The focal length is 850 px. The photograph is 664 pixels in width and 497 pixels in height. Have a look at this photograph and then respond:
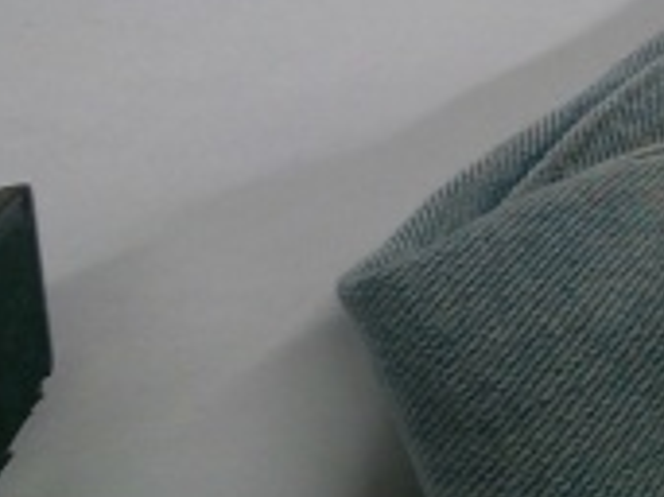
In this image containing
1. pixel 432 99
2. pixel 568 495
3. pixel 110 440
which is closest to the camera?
pixel 568 495

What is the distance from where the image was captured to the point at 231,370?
4.73 inches

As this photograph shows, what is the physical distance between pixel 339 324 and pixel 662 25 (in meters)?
0.09

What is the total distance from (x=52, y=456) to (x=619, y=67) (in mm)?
97

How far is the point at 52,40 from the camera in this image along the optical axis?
12.6 centimetres

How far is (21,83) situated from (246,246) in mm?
41

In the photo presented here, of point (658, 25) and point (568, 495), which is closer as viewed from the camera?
point (568, 495)

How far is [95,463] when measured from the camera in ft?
0.37

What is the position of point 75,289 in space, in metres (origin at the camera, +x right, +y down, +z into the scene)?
(-0.035, 0.006, 0.117)

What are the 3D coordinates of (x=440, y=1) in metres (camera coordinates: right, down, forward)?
(0.019, -0.044, 0.147)

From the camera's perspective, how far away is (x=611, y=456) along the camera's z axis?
0.08 metres

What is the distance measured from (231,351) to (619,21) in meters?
0.10

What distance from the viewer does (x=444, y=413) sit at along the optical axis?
8.4 centimetres

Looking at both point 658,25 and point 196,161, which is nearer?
point 196,161

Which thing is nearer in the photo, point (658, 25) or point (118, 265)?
point (118, 265)

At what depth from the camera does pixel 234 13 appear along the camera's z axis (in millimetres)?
136

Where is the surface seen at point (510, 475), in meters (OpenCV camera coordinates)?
(0.017, 0.022, 0.082)

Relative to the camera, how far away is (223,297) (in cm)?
12.3

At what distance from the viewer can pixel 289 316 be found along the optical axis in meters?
0.12

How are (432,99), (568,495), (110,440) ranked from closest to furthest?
1. (568,495)
2. (110,440)
3. (432,99)

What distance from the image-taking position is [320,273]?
5.02 inches
